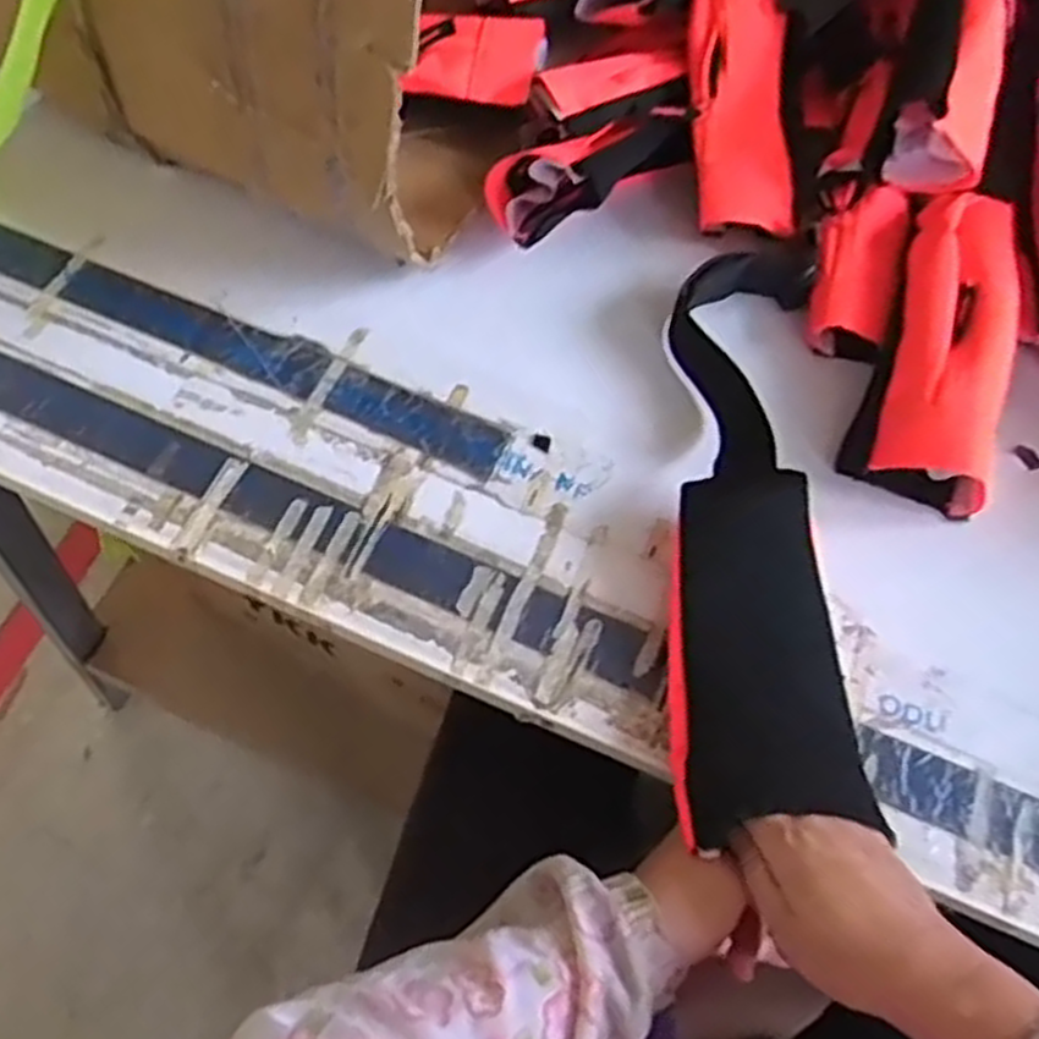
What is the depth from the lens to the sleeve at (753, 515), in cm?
59.5
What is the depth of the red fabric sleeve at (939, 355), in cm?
65.4
